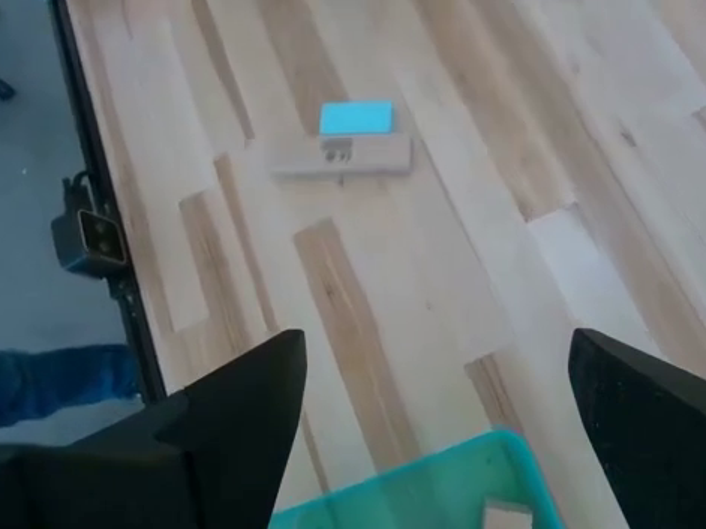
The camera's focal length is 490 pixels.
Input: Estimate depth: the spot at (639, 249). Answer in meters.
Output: 0.344 m.
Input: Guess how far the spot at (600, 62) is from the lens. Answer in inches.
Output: 15.2 in.
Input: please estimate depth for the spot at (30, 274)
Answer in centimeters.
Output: 165.5 cm.
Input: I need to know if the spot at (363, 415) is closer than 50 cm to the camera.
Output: Yes.
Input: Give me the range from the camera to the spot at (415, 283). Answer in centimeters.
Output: 38.1 cm.
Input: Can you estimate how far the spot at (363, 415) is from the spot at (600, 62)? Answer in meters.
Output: 0.344 m.
